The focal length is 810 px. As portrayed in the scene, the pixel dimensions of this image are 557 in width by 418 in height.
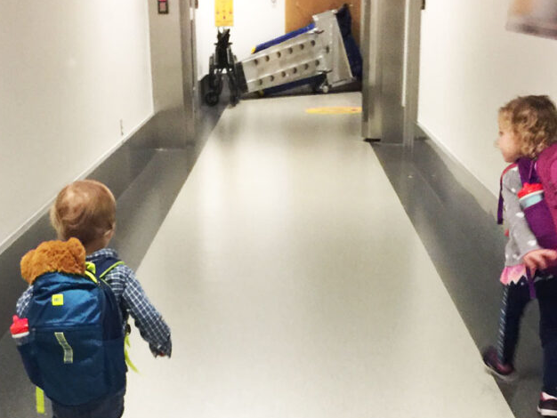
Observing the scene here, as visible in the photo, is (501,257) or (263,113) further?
(263,113)

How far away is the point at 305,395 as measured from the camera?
8.75ft

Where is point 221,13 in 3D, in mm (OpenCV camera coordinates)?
(-781, -2695, 11162)

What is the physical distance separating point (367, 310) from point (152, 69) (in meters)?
4.25

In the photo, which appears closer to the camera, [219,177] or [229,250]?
[229,250]

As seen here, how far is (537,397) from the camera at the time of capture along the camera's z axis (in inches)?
104

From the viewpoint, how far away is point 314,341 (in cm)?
309

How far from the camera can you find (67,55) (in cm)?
447

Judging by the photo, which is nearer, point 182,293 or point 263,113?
point 182,293

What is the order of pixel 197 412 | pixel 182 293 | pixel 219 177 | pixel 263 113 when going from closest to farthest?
pixel 197 412 → pixel 182 293 → pixel 219 177 → pixel 263 113

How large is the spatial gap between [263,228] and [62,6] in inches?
65.4

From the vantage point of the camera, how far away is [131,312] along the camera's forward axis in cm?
202

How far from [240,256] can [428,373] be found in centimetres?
155

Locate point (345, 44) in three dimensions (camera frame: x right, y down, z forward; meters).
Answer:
(0.89, -2.18, 10.74)

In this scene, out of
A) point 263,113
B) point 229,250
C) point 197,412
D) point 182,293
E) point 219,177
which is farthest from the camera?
point 263,113

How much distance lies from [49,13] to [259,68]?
6346mm

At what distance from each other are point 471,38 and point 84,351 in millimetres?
3493

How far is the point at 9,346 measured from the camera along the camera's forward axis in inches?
122

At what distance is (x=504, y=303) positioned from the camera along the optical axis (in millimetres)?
2693

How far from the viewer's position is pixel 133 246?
14.0 ft

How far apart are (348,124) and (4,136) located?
543 cm

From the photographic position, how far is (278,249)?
14.0ft

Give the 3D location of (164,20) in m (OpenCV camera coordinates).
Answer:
(-0.98, -1.62, 6.92)
